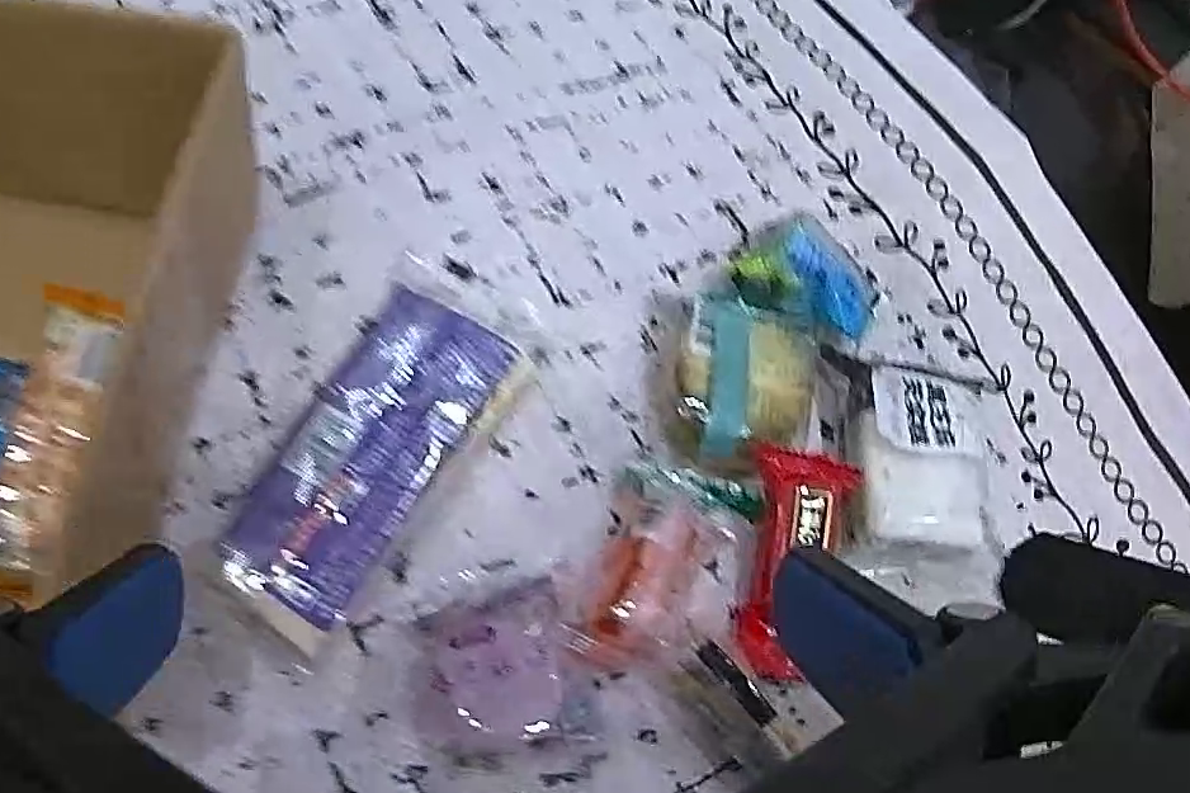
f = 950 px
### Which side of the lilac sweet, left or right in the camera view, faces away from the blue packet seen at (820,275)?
left

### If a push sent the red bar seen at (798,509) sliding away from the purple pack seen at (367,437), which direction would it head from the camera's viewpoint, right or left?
right

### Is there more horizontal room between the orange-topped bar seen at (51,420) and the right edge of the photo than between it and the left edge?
yes

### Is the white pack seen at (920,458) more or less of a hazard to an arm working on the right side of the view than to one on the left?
more

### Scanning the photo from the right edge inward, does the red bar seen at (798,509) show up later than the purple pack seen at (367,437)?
no

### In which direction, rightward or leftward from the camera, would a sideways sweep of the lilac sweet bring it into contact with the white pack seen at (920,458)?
rightward

